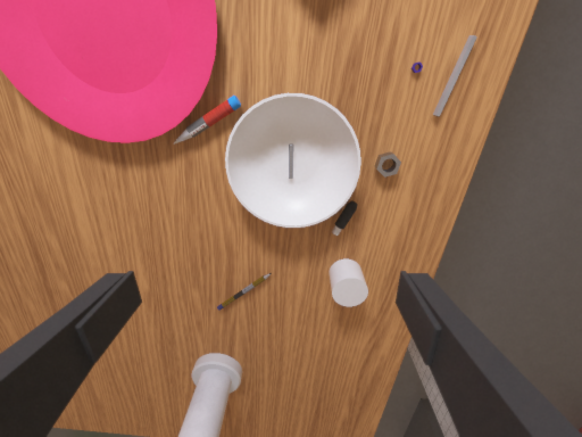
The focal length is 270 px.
deeper of the cylinder near (x=348, y=282) and the marker near (x=210, y=118): The cylinder.
estimated depth of the spot at (x=498, y=327): 155.1 centimetres.
farther from viewpoint the spot at (x=449, y=294) vs the bowl near (x=313, y=159): The spot at (x=449, y=294).
